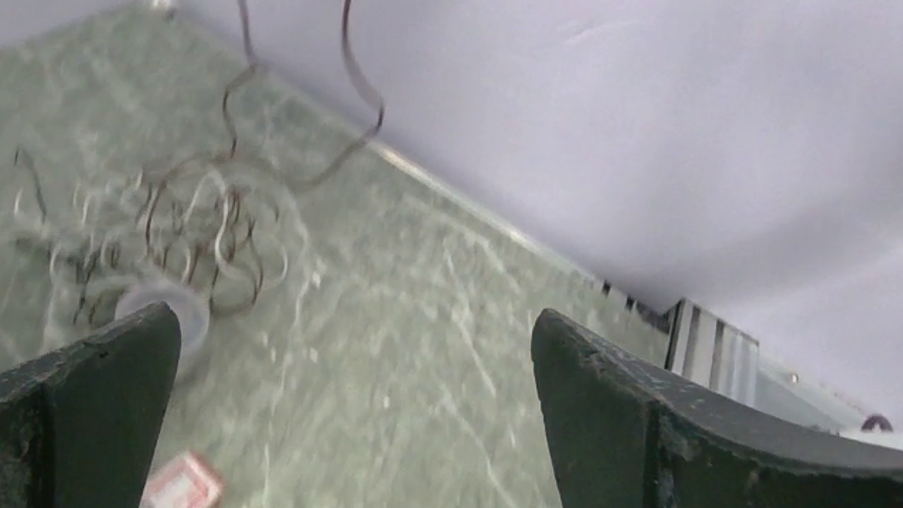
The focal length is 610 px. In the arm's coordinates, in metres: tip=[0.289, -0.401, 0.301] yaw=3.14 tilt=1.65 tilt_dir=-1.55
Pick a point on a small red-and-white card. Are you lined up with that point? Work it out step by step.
Small red-and-white card: at (181, 495)
Spot straight below the gripper: below the image
Offset right in the image ≈ -0.033 m
Offset up in the image ≈ 0.056 m
Image right, in the arm's axes = (cos(yaw), sin(yaw)) = (cos(3.14), sin(3.14)) = (-1.000, 0.002)
Image up, in the arm's axes = (-sin(yaw), cos(yaw)) = (-0.002, -1.000)
Move = offset right × image right + offset up × image up = -0.033 × (-1.000, 0.002) + 0.056 × (-0.002, -1.000) = (0.033, -0.056) m
New position = tip + move = (0.289, -0.401) + (0.033, -0.056) = (0.322, -0.457) m
Length of the move = √(0.033² + (-0.056)²) = 0.065 m
Lined up (within 0.02 m)? 0.065 ≥ 0.02, so no
